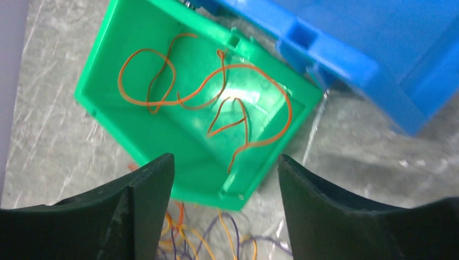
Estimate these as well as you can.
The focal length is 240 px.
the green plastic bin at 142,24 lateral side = left
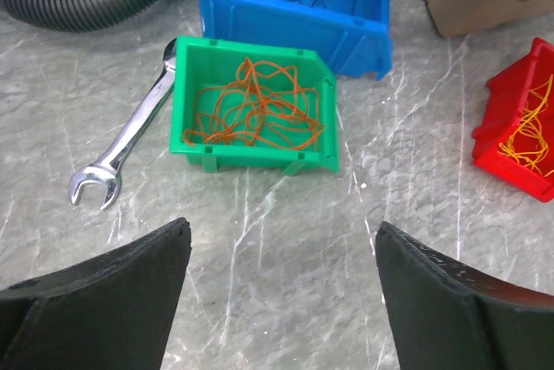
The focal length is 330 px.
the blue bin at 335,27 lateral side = right
